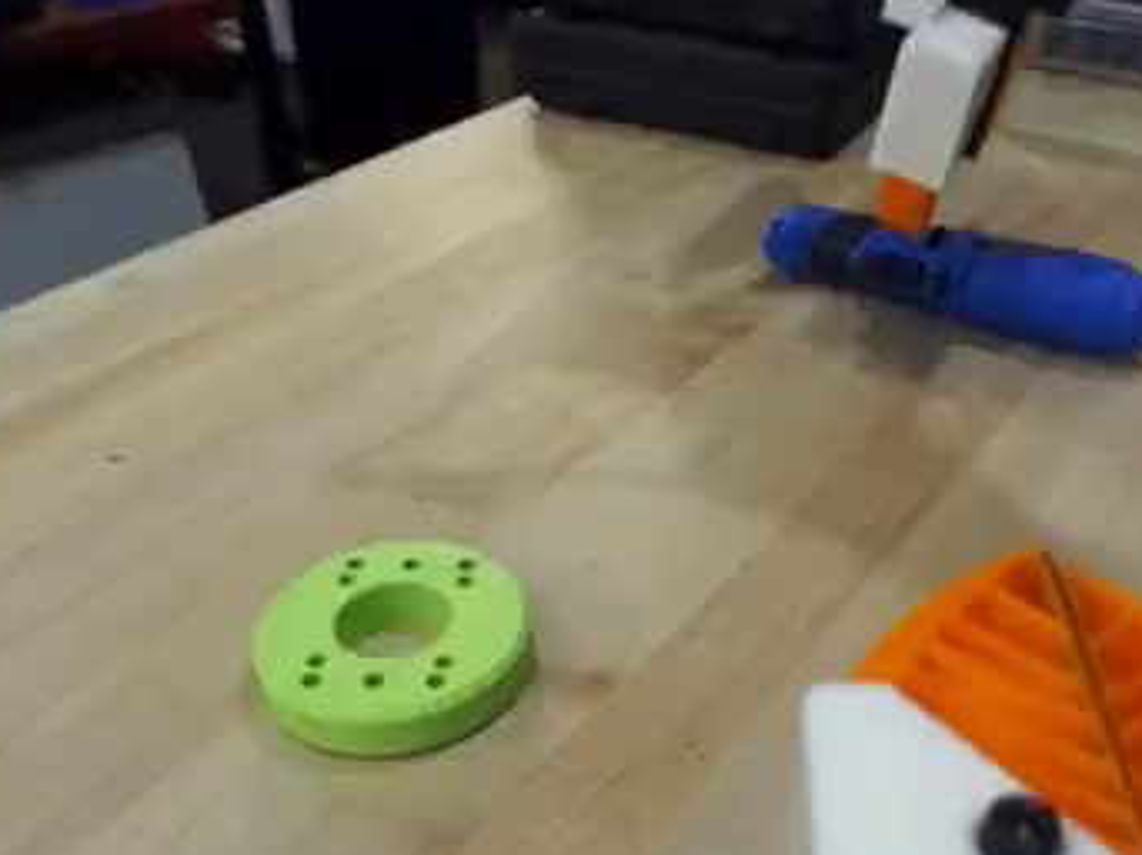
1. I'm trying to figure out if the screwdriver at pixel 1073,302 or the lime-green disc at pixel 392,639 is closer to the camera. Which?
The lime-green disc is closest.
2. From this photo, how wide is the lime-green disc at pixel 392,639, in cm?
The lime-green disc at pixel 392,639: about 8.6 cm.
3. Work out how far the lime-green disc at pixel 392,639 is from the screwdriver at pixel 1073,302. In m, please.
The distance is about 0.349 m.
